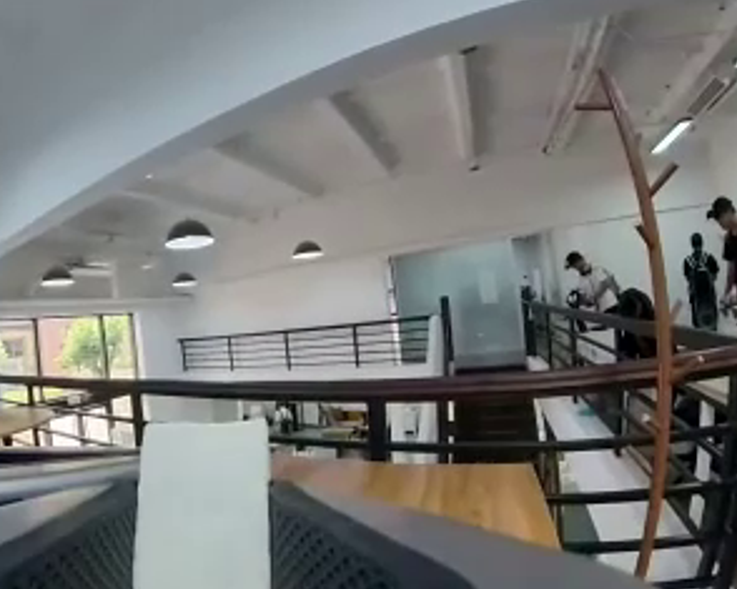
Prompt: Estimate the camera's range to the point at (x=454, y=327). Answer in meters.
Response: 6.60 meters.

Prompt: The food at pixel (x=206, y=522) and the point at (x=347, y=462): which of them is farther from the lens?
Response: The point at (x=347, y=462).

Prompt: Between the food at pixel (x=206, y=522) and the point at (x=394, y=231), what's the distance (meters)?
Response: 6.34 meters.

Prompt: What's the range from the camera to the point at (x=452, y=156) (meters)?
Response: 6.16 meters.

